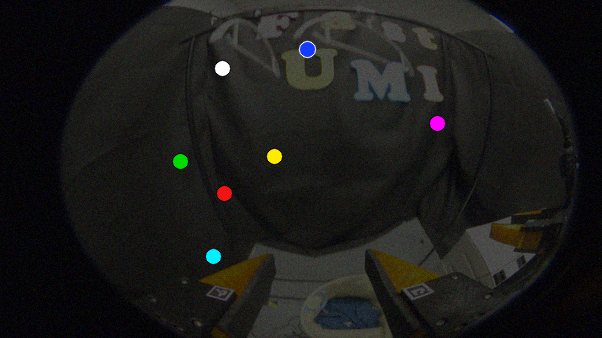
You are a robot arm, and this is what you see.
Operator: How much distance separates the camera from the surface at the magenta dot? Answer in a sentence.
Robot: The z-distance from the camera to the surface at the magenta dot is 0.890 metres.
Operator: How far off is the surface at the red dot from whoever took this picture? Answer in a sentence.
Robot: Along the camera's viewing axis, the surface at the red dot is 1.154 metres out.
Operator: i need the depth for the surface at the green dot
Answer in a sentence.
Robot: The surface at the green dot has a depth from the camera of 0.823 metres.
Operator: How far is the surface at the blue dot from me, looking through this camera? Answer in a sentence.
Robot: The estimated depth of the surface at the blue dot from the camera is 0.856 metres.
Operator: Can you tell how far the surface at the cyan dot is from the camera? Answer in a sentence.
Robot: The estimated depth of the surface at the cyan dot from the camera is 0.957 metres.
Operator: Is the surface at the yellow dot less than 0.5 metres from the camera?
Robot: no
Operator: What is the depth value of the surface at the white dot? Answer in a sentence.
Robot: From where the picture was taken, the surface at the white dot is about 0.880 metres away.
